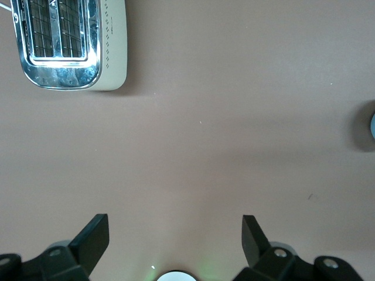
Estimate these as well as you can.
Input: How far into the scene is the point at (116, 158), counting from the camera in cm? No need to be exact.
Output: Approximately 63cm.
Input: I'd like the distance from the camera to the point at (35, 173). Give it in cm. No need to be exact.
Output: Close to 64cm.
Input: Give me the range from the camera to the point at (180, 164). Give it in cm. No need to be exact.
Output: 63cm or so.
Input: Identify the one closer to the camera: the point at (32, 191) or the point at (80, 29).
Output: The point at (80, 29) is closest.
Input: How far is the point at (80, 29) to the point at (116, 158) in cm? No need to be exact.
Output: Just about 33cm.
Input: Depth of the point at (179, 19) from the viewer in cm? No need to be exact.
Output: Maybe 55cm.
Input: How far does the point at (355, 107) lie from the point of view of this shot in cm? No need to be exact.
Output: Estimated at 58cm.
